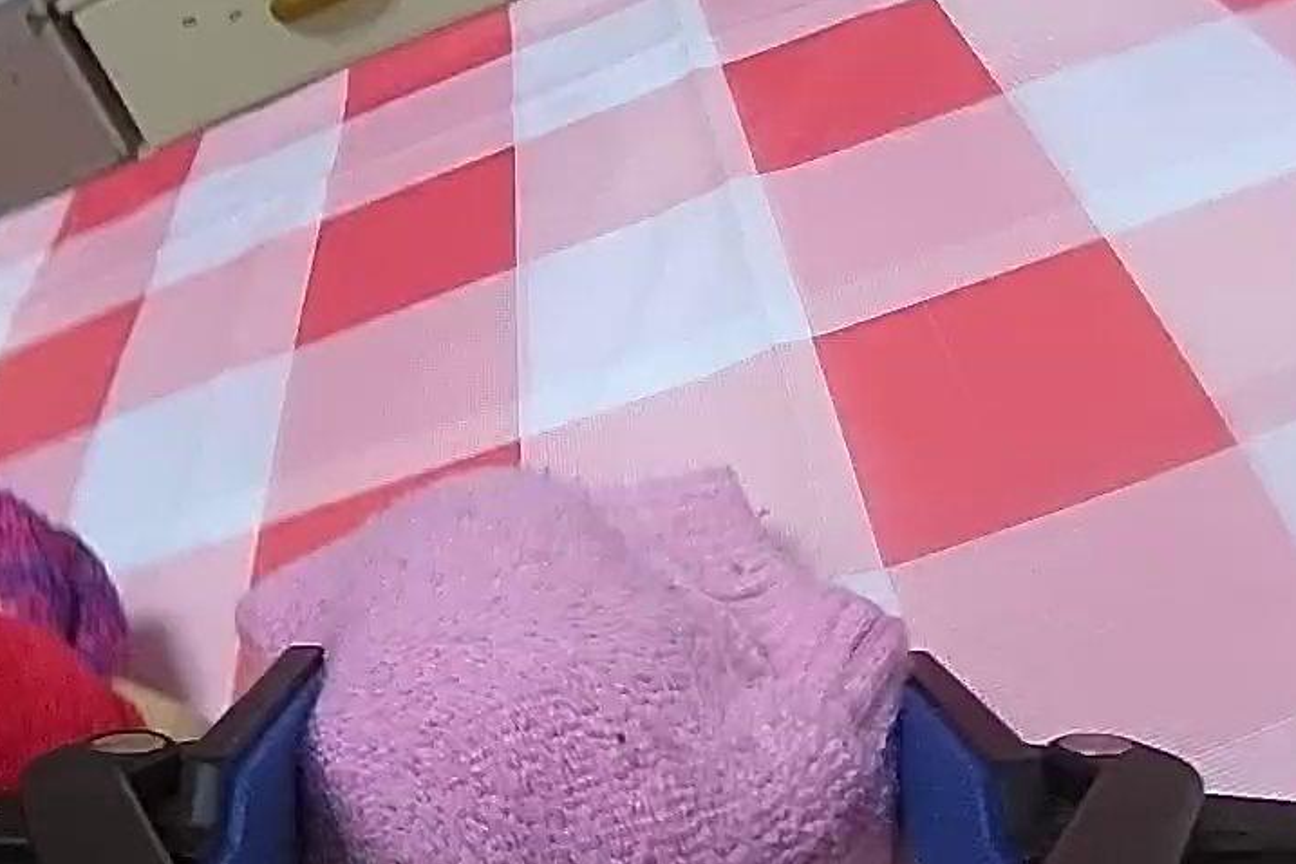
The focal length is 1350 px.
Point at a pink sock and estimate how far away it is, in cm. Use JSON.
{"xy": [593, 749], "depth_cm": 10.8}
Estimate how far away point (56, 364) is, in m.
0.314
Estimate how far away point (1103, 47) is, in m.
0.251
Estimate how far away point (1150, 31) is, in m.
0.250
